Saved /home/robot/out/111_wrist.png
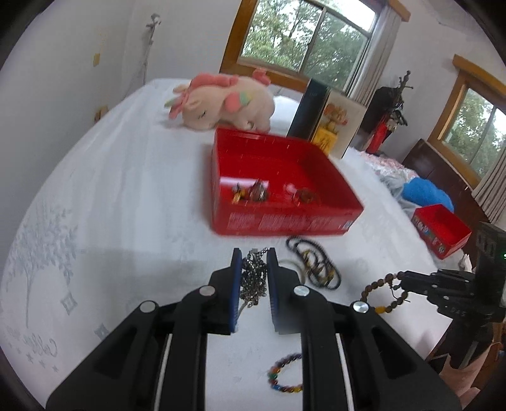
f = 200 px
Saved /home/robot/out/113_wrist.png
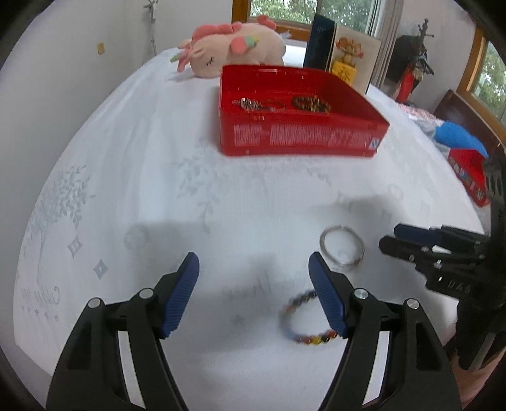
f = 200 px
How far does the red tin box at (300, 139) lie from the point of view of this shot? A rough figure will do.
Looks like 23 cm.
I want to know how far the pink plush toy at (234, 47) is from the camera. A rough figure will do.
34 cm or so.
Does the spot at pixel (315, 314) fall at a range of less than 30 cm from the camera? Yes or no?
Yes
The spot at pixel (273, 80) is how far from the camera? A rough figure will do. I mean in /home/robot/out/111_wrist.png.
165 cm.
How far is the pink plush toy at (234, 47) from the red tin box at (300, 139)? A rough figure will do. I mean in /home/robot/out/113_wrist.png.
Estimated: 33 cm.
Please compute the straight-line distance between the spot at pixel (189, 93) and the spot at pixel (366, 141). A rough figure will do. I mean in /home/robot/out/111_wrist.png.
Estimated: 248 cm.
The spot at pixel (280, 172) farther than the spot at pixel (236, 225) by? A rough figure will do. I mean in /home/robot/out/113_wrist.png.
The spot at pixel (280, 172) is farther by 4 cm.
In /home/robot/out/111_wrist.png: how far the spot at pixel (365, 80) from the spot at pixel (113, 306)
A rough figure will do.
Just about 252 cm.
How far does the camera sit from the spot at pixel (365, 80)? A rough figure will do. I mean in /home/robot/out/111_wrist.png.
Roughly 157 cm from the viewpoint.
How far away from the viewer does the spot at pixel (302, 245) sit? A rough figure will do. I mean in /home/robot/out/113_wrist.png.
About 18 cm from the camera.
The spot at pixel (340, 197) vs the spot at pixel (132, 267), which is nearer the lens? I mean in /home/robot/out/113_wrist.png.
Closer: the spot at pixel (132, 267)
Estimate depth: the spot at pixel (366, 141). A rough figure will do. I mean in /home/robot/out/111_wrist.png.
215 cm, roughly.
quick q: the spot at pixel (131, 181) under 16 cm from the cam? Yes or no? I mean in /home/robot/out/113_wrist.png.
No
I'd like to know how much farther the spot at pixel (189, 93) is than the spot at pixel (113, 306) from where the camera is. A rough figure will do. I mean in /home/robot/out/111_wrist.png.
24 cm.
